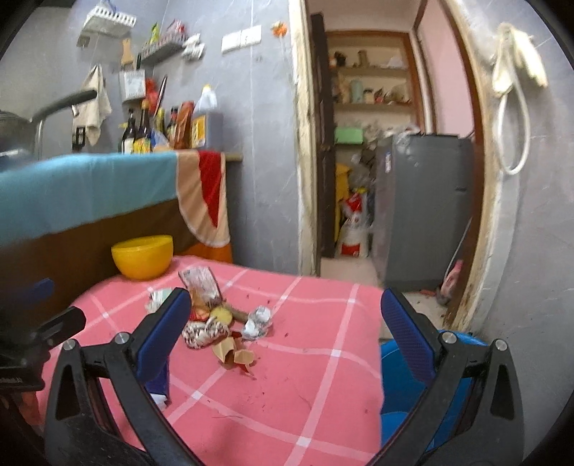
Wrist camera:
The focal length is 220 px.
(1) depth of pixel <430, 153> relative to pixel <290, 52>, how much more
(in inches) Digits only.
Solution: 9.6
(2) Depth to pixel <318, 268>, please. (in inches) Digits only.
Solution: 34.5
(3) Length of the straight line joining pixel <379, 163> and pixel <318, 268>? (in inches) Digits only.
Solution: 31.0
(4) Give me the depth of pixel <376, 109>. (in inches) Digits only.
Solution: 63.5
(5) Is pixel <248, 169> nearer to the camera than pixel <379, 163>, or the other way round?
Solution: pixel <248, 169>
